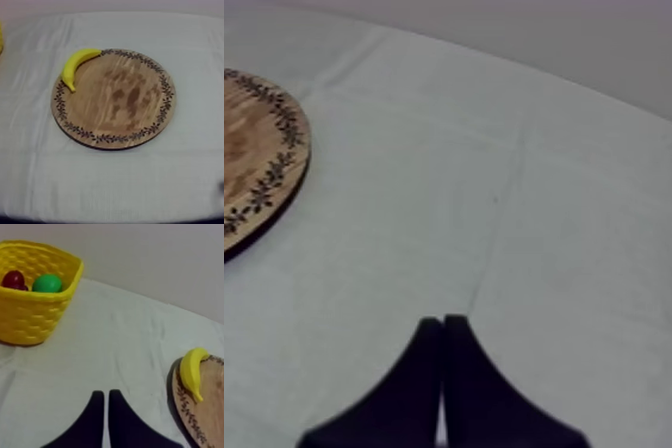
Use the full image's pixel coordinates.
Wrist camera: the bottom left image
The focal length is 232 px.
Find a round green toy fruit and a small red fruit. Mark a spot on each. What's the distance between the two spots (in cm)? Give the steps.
Round green toy fruit: at (48, 283), depth ≈ 39.6 cm
Small red fruit: at (14, 279), depth ≈ 40.8 cm
Difference across the image ≈ 7.3 cm
Depth difference = 40.8 - 39.6 = 1.2 cm
Straight-line distance = √(difference across the image² + depth difference²) = √(7.3² + 1.2²) = 7.4 cm
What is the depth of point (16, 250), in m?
0.43
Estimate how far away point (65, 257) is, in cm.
45.2
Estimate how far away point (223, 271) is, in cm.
57.6
